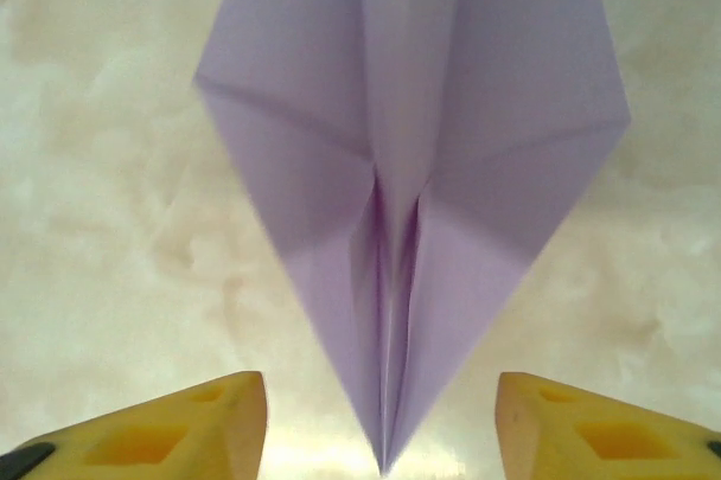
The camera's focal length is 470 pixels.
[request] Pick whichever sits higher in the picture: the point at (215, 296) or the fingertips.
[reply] the point at (215, 296)
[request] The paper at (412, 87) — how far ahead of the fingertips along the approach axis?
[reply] 6.9cm
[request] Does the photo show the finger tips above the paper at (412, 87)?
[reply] no
